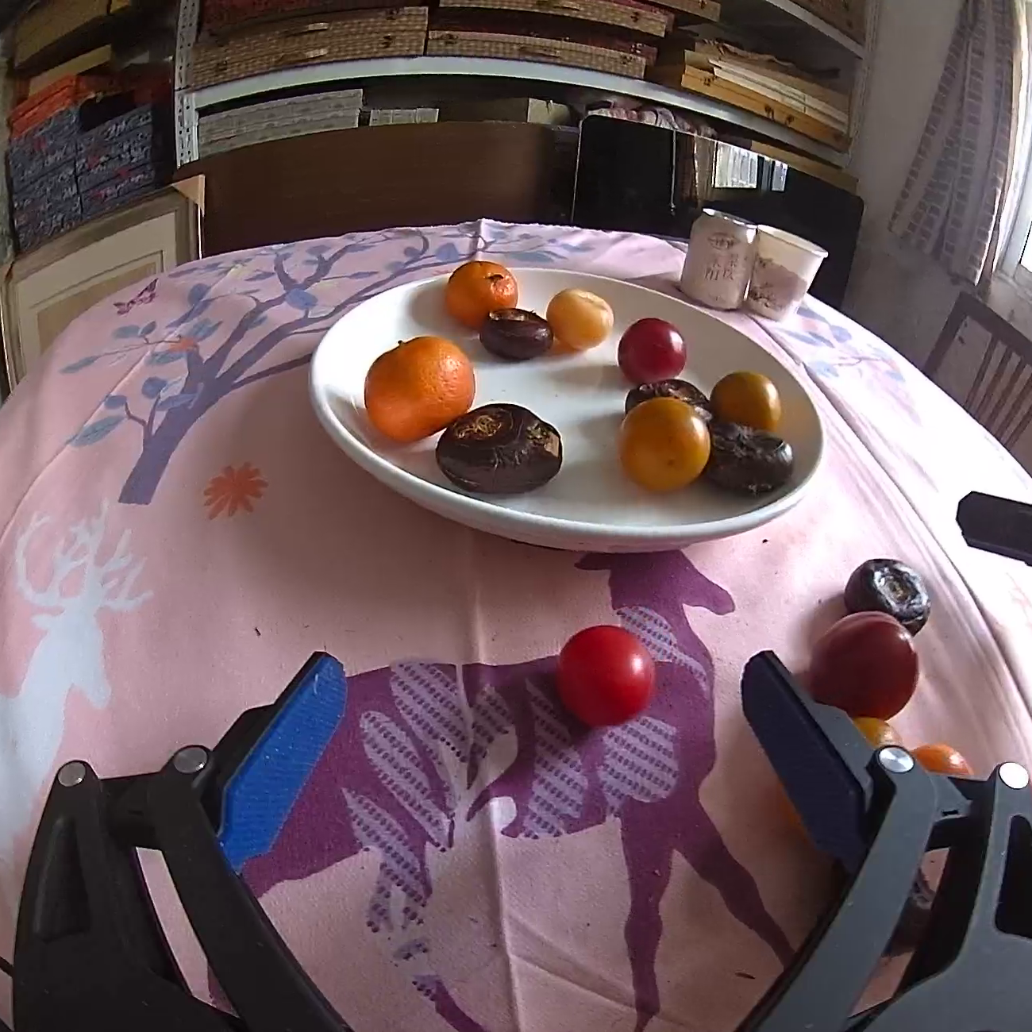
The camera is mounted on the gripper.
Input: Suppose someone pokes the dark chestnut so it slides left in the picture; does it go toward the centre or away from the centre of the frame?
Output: Toward the centre.
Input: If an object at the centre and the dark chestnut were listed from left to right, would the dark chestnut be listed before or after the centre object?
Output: After.
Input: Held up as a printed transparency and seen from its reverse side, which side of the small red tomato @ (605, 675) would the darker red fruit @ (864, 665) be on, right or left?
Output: Left.
